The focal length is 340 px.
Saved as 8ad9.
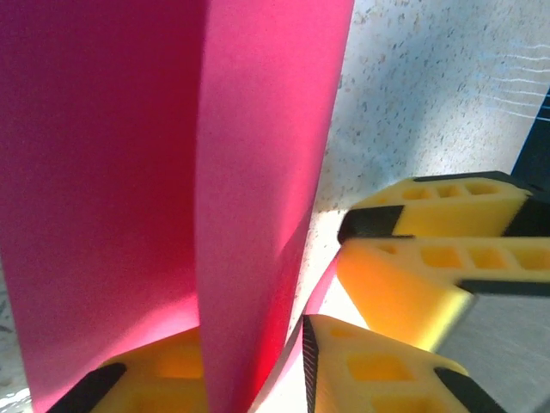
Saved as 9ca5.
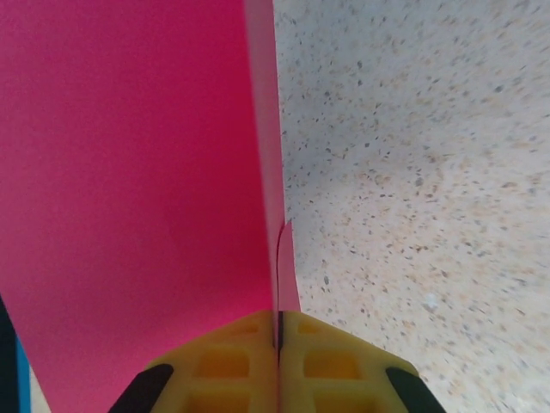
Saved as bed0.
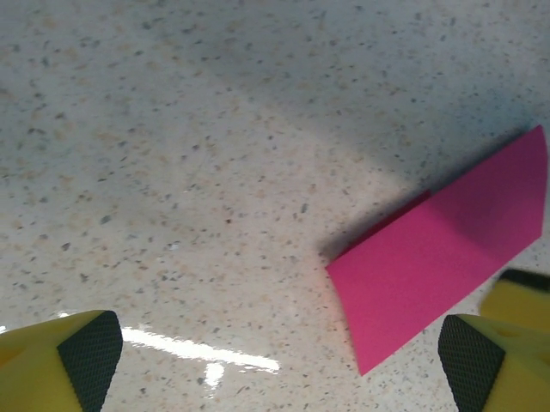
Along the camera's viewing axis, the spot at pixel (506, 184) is 0.23 metres out.
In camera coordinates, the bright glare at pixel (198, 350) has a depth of 0.17 metres.
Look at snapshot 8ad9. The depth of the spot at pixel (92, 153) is 0.07 metres.
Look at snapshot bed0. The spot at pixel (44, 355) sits 0.07 metres from the camera.
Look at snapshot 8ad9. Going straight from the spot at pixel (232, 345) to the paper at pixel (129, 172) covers 0.04 metres.
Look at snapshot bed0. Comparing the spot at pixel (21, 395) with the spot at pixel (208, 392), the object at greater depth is the spot at pixel (208, 392).
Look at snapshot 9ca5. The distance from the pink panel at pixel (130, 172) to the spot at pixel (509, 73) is 0.19 metres.
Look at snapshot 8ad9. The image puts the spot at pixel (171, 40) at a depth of 0.07 metres.
